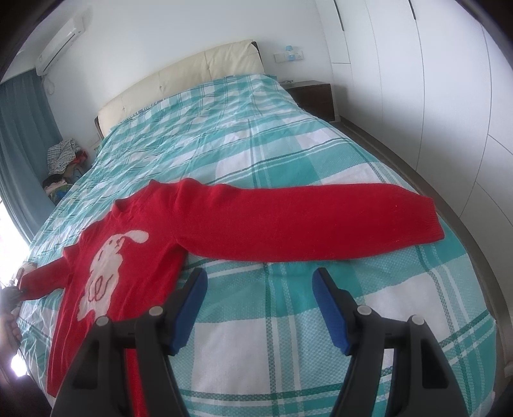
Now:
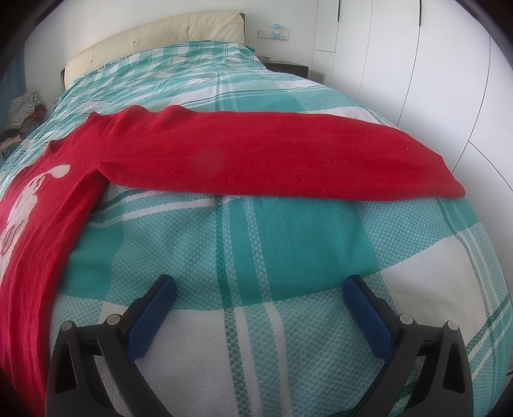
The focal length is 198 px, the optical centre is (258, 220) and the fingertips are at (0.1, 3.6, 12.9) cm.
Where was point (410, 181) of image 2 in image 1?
[393, 236]
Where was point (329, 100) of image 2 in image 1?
[338, 161]
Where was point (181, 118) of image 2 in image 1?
[230, 196]
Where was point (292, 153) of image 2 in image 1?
[307, 228]
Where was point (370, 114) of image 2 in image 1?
[372, 169]
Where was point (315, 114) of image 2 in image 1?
[325, 184]
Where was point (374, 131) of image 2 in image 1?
[369, 194]
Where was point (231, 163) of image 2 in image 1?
[270, 240]
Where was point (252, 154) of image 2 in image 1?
[283, 231]
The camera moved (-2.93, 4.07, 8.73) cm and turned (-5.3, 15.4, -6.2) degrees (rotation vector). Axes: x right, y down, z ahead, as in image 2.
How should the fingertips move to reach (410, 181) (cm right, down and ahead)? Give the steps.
Match in image 1: (393, 236)
Lens distortion: too large to triangulate
Estimated depth ~ 11.7 cm
Right of the camera ~ 11.7 cm
Down from the camera ~ -3.0 cm
Offset = (right, down, depth) - fingertips = (11.7, -3.0, 11.7) - (0.1, 3.6, 12.9) = (11.6, -6.6, -1.2) cm
If I closed now, would that point be between the fingertips? no
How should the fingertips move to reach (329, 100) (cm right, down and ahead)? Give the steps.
Match in image 1: (338, 161)
Lens distortion: too large to triangulate
Estimated depth ~ 20.0 cm
Right of the camera ~ 8.7 cm
Down from the camera ~ -14.9 cm
Offset = (right, down, depth) - fingertips = (8.7, -14.9, 20.0) - (0.1, 3.6, 12.9) = (8.6, -18.5, 7.1) cm
If I closed now, would that point be between the fingertips? no
